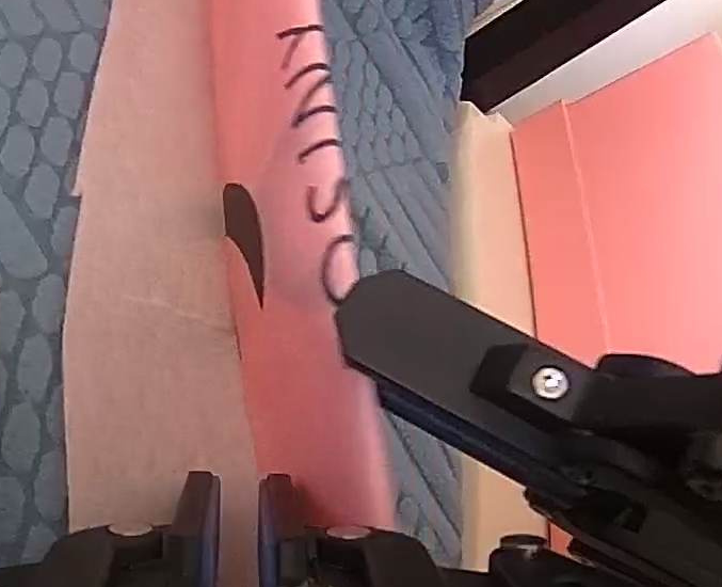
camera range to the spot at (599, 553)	16 cm
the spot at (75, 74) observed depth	22 cm
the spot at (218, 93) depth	23 cm
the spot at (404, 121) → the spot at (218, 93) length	12 cm
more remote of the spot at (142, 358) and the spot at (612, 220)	the spot at (612, 220)
